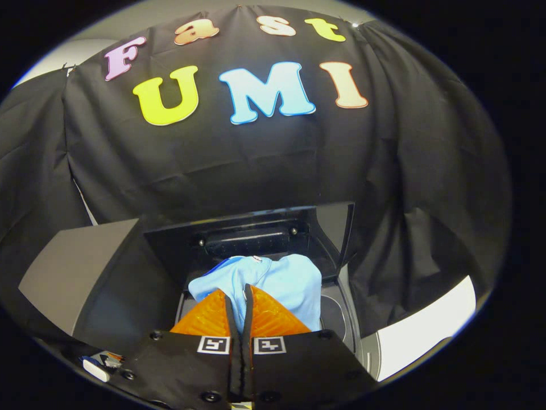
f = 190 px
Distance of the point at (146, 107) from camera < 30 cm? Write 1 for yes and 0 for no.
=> 0
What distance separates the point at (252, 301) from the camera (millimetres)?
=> 104 mm
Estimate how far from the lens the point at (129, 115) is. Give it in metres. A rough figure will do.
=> 0.57 m
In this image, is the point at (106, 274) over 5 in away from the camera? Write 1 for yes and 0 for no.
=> 1
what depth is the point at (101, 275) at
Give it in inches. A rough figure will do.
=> 6 in
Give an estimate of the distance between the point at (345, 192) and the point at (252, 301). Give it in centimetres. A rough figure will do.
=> 87 cm
